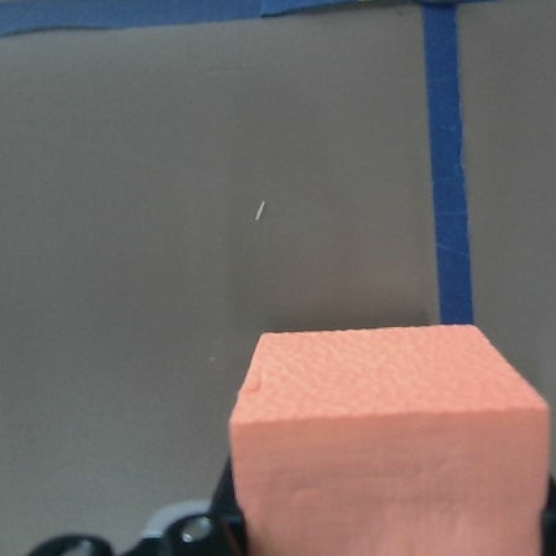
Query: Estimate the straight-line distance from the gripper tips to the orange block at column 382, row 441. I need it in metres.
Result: It's 0.051 m.
